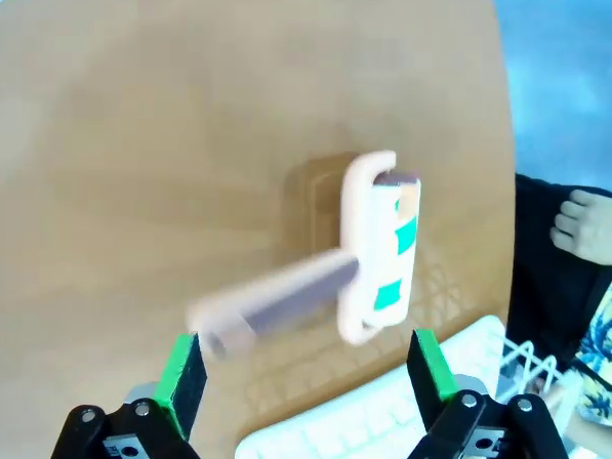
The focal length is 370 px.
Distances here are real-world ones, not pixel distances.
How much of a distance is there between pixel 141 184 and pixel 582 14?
2277mm

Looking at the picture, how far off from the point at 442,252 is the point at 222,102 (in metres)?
0.217

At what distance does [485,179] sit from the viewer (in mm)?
303

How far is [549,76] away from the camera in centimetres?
134.3

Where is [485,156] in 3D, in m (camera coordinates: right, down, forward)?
(0.157, -0.065, 0.295)

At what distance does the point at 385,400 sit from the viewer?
0.346 metres

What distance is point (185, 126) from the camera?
204 mm

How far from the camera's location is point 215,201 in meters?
0.225

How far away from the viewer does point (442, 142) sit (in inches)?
10.75

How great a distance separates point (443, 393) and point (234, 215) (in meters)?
0.170

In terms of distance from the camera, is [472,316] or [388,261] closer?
[388,261]

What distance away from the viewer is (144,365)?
24.1cm

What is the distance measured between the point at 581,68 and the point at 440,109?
75.70 inches

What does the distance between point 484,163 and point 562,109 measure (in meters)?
1.649

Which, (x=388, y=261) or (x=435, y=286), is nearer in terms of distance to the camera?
(x=388, y=261)

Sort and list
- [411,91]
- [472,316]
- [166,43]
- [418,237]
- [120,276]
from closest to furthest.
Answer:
1. [166,43]
2. [120,276]
3. [411,91]
4. [418,237]
5. [472,316]

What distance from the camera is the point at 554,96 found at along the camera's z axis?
138.6 centimetres

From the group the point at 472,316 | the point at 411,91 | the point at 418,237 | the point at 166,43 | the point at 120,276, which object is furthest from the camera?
the point at 472,316

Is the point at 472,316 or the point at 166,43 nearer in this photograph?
the point at 166,43

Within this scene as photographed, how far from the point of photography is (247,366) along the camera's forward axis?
0.893 ft

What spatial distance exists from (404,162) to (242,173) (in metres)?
0.120

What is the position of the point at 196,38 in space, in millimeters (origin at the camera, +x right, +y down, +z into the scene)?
(-63, -110, 189)

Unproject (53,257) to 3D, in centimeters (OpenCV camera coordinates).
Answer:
(-15.8, 1.7, 19.6)
